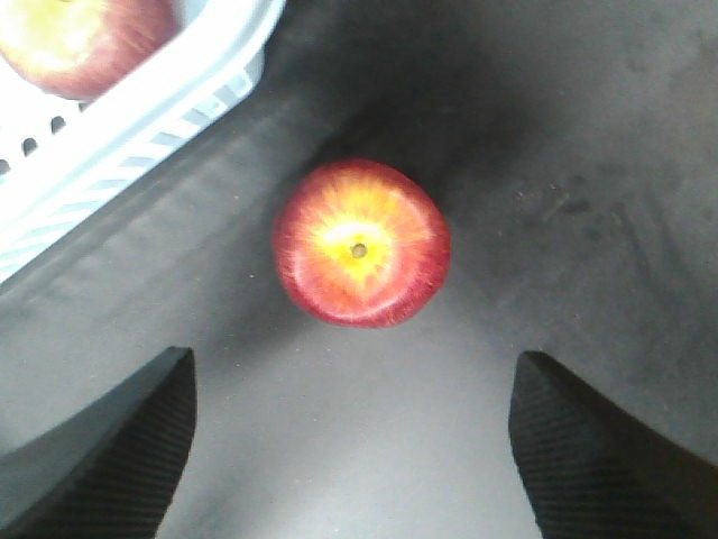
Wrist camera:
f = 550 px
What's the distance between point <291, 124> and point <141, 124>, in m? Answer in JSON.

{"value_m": 0.153}

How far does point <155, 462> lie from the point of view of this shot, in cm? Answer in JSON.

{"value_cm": 9.7}

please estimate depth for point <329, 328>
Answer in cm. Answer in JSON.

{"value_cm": 30.2}

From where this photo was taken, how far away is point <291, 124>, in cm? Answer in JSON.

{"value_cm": 29.4}

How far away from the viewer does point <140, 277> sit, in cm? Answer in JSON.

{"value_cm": 29.3}

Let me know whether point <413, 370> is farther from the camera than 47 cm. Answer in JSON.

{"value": false}

